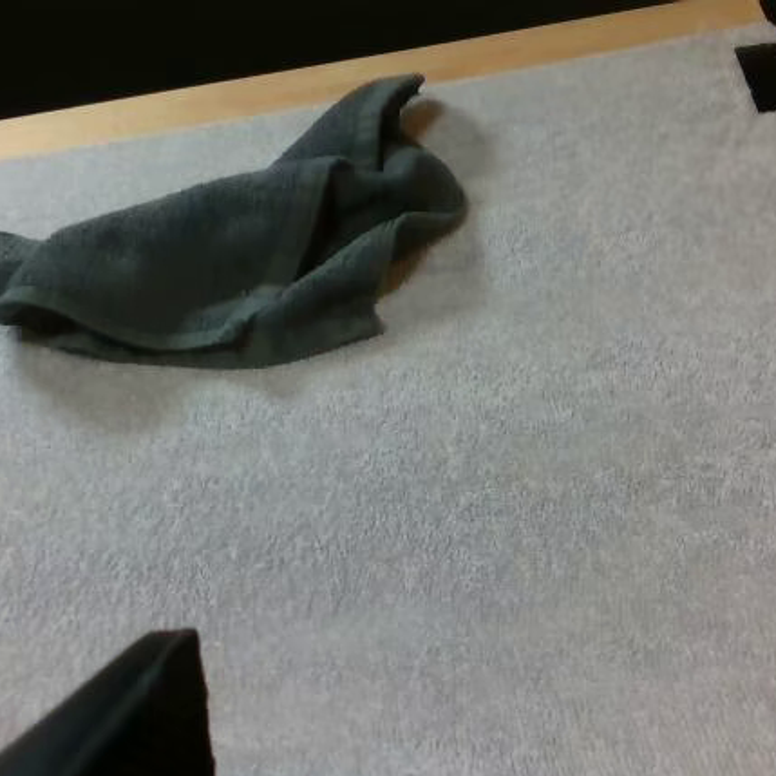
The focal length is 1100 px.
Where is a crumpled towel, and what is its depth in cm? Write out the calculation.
Pixel: (212, 264)
Edge pixels: (20, 336), (454, 179)
Size in the image = sqrt((454 - 20)^2 + (336 - 179)^2) = 462 px
Physical size ≈ 22.1 cm
Distance = focal length * physical size / size in the image = 1100 * 22.1 / 462 = 52.6 cm
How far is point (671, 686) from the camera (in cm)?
34.7
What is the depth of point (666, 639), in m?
0.359
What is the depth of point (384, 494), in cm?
41.6
